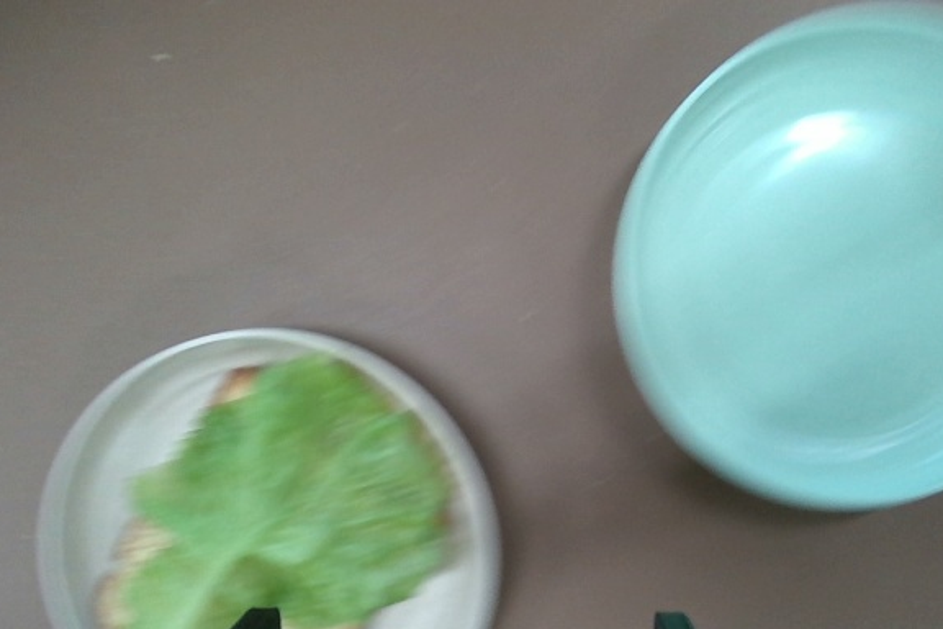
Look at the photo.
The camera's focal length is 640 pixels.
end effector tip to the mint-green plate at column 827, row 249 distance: 0.23 m
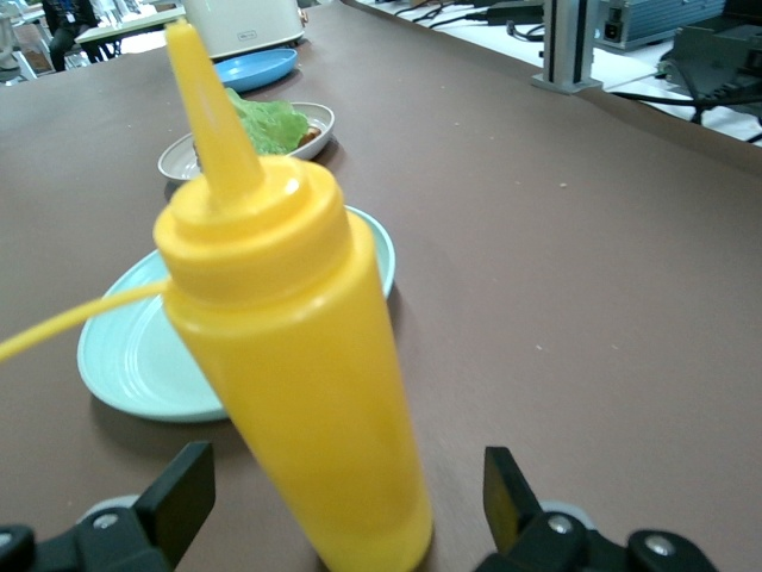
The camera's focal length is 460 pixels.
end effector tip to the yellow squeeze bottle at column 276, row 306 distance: 0.10 m
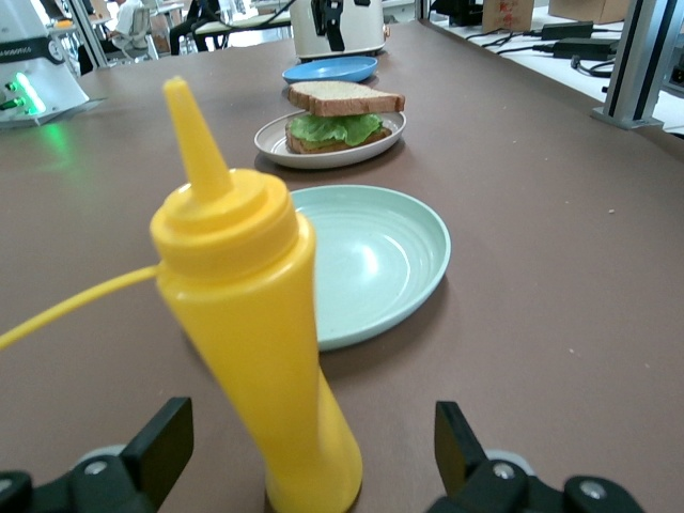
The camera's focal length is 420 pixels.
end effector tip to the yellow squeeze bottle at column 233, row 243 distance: 0.09 m
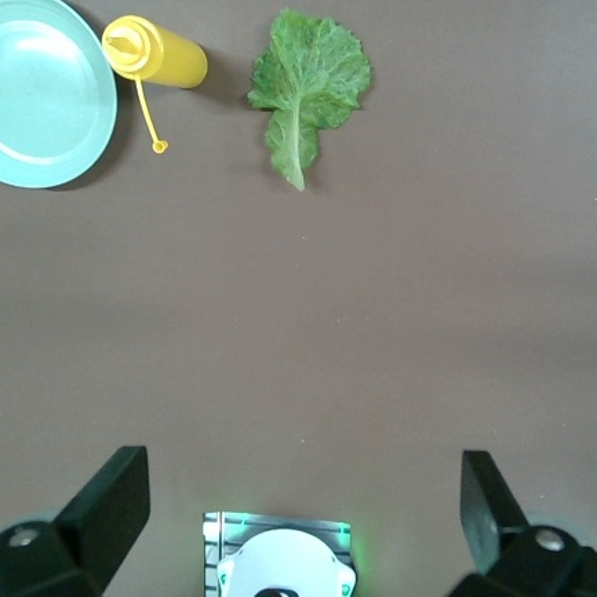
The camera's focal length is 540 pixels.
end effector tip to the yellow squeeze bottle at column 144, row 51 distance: 0.36 m
